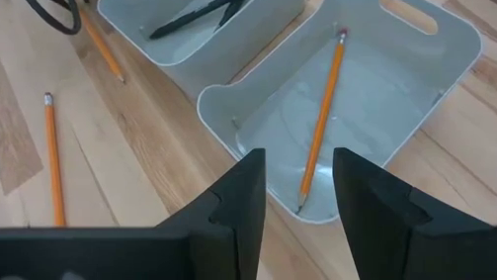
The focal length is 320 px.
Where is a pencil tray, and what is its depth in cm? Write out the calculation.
Pixel: (407, 62)
Edge pixels: (293, 32), (404, 143)
Span in the image = √((404 - 293)² + (143 - 32)²) = 157 px
True span ≈ 14.2 cm
Depth = focal length × true span / span in the image = 320 × 14.2 / 157 = 28.9 cm
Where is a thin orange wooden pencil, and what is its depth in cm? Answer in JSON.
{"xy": [88, 24], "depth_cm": 42.4}
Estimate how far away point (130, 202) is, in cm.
30.8
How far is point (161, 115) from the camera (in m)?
0.345
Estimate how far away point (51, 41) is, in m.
0.425
